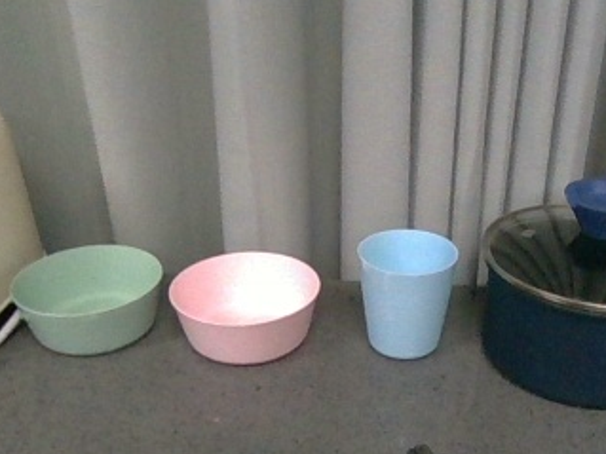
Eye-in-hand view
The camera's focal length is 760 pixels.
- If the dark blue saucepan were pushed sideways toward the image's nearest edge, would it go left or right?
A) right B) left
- A
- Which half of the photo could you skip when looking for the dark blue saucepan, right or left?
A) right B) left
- B
